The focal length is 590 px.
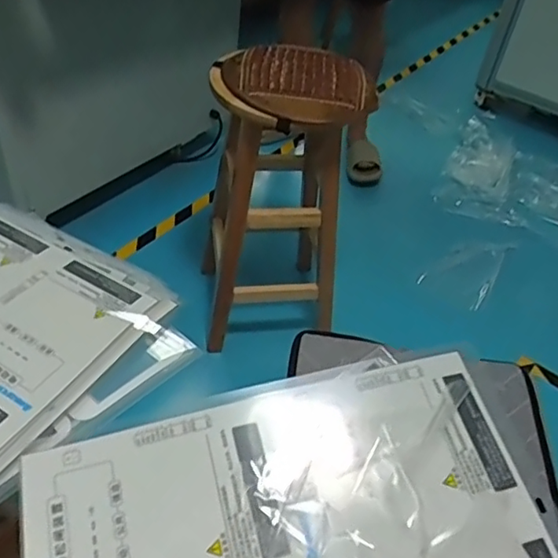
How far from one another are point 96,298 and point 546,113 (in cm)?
209.2

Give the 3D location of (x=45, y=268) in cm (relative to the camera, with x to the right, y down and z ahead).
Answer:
(-26.4, -1.2, 66.1)

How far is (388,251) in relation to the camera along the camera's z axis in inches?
74.38

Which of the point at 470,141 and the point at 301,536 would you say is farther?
the point at 470,141

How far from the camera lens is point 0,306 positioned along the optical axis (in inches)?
24.12

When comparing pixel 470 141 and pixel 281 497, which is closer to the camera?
pixel 281 497

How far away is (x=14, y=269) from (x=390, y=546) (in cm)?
48.8

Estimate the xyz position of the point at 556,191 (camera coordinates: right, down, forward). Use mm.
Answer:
(939, -297, 1986)

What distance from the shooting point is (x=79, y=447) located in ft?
1.490

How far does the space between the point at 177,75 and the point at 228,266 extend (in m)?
0.753

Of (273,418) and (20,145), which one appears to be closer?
(273,418)

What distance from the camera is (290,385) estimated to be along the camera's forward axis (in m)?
0.485

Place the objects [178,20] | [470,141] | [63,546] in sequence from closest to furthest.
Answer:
[63,546]
[178,20]
[470,141]

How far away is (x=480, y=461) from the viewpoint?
0.465 meters

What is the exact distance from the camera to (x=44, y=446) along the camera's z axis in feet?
1.491

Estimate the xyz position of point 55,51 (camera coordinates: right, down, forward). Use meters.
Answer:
(-0.511, -0.520, 1.337)

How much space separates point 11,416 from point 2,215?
0.305 m

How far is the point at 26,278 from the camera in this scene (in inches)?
25.30

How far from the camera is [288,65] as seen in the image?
1.092m

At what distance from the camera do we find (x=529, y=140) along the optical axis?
2.090 meters

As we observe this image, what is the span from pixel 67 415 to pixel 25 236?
25.3 centimetres

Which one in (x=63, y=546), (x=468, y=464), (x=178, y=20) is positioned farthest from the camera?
(x=178, y=20)

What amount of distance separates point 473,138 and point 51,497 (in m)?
1.936
